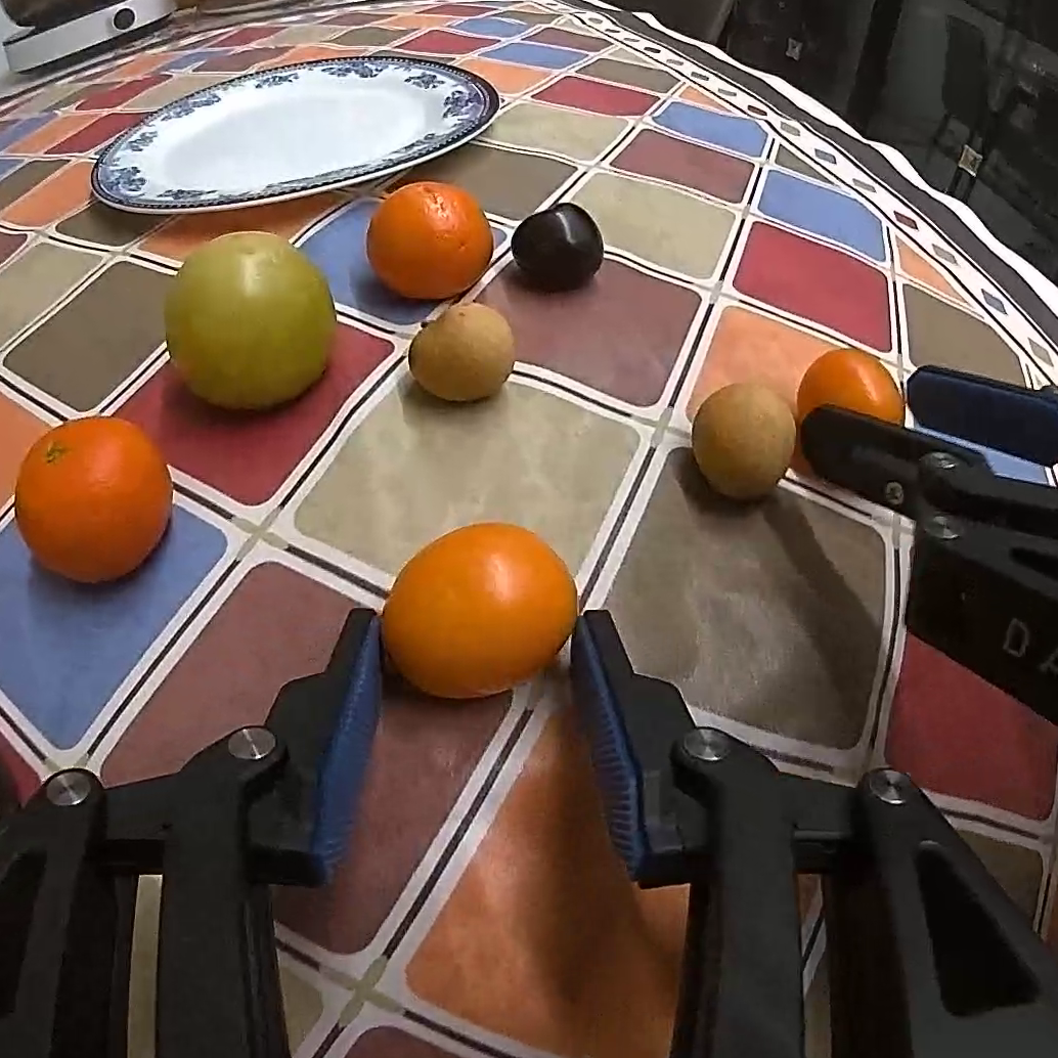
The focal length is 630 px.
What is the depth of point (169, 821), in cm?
6.5
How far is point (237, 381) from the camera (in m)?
0.149
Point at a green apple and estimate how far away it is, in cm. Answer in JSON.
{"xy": [251, 321], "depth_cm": 14.5}
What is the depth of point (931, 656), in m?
0.121
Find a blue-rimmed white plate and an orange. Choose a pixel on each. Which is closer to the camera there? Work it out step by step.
Blue-rimmed white plate: pixel (292, 132), depth ≈ 28.8 cm
Orange: pixel (481, 608), depth ≈ 10.5 cm
Depths: 10.5 < 28.8
Closer: orange
